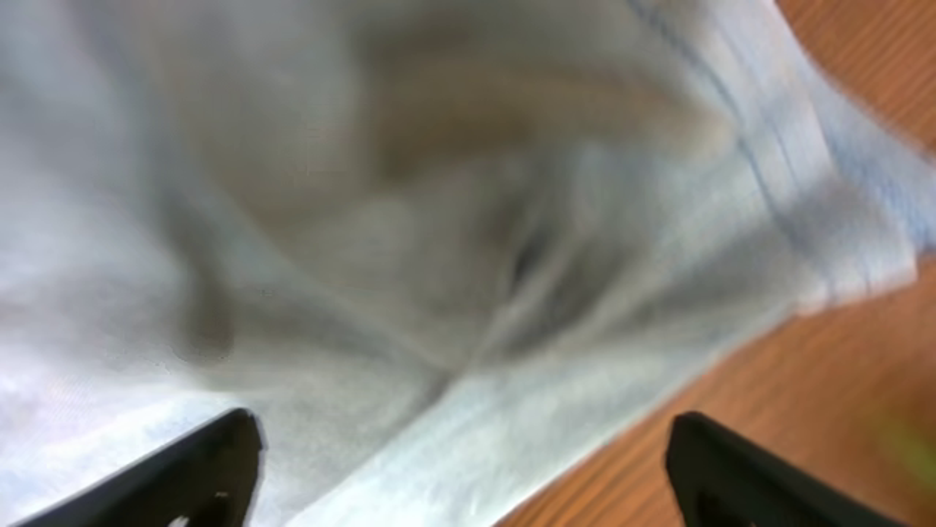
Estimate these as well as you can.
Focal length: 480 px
Query: Sighting down the gripper, is the cloth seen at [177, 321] within 40 mm of that line? (Y/N)
Result: N.
Query: Tell me the distance from the viewpoint to the cloth. Tell me briefly.
Result: 127 mm or so.
